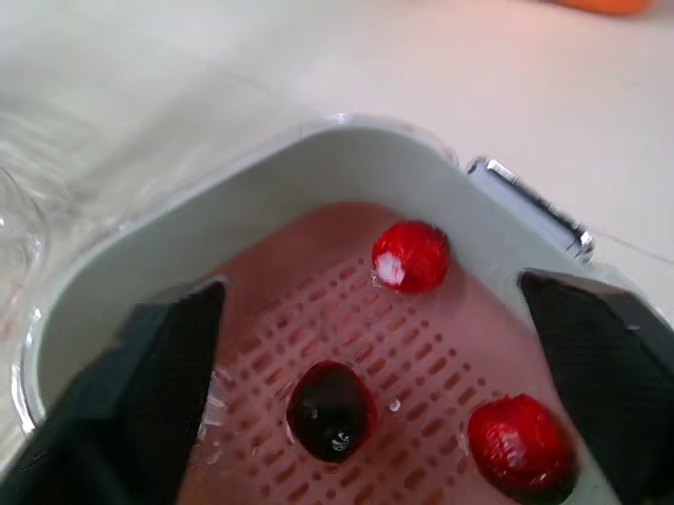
The breadth of the red cherry located at (411, 255) is about 3.0 centimetres.
The range from the camera to the red cherry located at (411, 255) is 15.7 centimetres.
